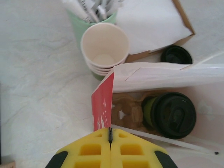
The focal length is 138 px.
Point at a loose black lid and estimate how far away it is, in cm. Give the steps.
Pixel: (176, 54)
Edge pixels: (162, 53), (190, 55)
Span in pixels = sqrt((190 - 162)^2 + (55 - 53)^2) = 28 px
Physical span: about 8.4 cm
Depth = focal length * physical span / span in pixels = 138 * 8.4 / 28 = 41.4 cm
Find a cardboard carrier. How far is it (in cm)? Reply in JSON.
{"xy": [127, 113], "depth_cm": 32.9}
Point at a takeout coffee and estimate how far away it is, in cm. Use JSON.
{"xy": [173, 115], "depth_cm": 24.7}
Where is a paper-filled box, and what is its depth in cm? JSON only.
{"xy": [154, 24], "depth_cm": 40.0}
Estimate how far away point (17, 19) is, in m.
0.417
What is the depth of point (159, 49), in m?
0.393
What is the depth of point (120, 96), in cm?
32.5
